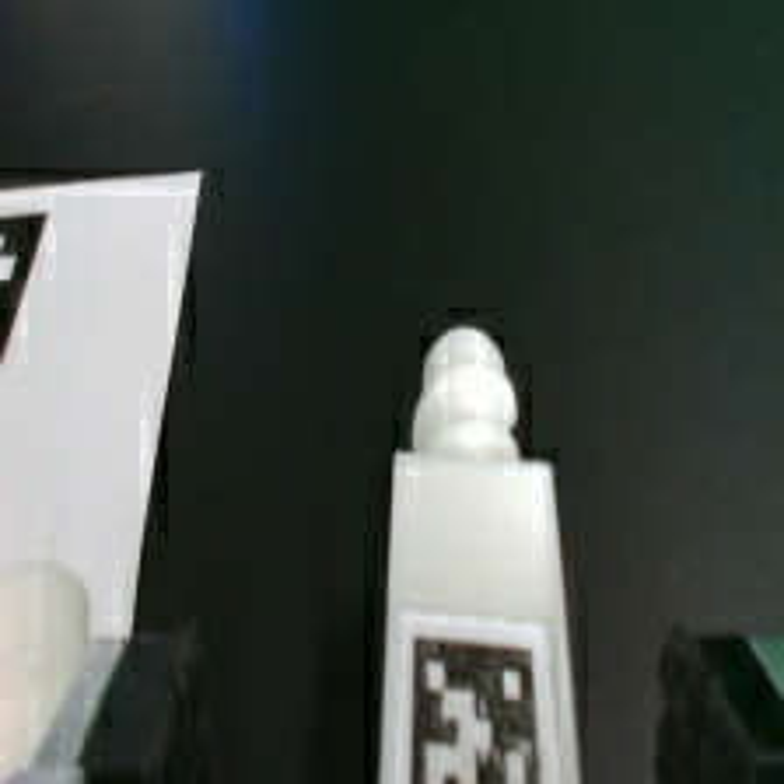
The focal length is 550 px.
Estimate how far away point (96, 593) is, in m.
0.132
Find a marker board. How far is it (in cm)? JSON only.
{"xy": [89, 351], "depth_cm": 16.3}
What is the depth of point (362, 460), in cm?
14.7
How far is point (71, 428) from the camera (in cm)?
15.2
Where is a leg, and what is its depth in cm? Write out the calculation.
Pixel: (474, 579)
Edges: (390, 554), (558, 554)
Size in the image = 558 - 390 = 168 px
Actual size ≈ 3.0 cm
Distance = focal length · actual size / size in the image = 550 · 3.0 / 168 = 9.8 cm
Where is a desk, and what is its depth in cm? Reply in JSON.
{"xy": [299, 421], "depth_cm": 15.2}
